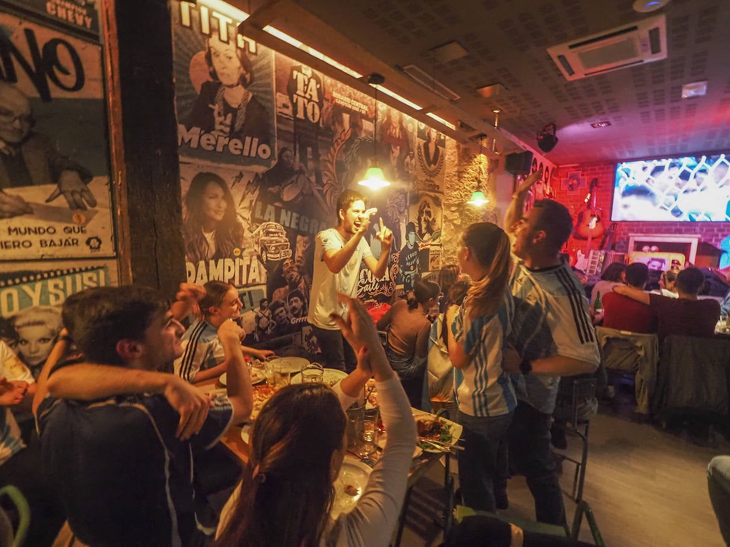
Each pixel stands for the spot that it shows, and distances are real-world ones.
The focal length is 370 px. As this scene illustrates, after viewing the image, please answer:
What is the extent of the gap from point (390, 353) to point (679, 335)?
8.89ft

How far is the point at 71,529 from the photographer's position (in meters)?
1.25

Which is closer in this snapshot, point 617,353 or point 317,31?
point 317,31

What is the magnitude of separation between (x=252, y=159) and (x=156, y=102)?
94cm

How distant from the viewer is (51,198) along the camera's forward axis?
6.70 ft

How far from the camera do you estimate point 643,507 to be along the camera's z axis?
8.61 feet

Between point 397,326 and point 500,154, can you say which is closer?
point 397,326

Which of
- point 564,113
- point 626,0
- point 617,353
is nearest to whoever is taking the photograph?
point 626,0

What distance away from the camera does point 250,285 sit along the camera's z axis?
3.16 m

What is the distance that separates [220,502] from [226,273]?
163 centimetres

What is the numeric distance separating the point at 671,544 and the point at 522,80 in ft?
13.1

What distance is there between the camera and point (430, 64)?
3.46m

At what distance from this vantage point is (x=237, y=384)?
155 cm

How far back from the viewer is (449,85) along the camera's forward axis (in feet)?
13.0

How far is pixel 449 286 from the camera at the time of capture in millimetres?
3348

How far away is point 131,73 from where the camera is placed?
207cm

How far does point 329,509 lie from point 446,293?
2.94 metres

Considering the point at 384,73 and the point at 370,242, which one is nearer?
the point at 384,73

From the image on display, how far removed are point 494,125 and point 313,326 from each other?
13.0 ft

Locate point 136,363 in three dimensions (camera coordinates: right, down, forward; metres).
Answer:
(-0.77, 0.30, 1.24)

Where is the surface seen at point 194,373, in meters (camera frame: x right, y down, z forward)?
(-1.00, 0.59, 2.15)

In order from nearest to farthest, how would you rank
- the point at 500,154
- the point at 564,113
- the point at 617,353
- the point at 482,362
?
the point at 482,362
the point at 617,353
the point at 564,113
the point at 500,154

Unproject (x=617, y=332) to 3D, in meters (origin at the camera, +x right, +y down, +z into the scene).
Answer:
(2.54, 0.59, 3.70)
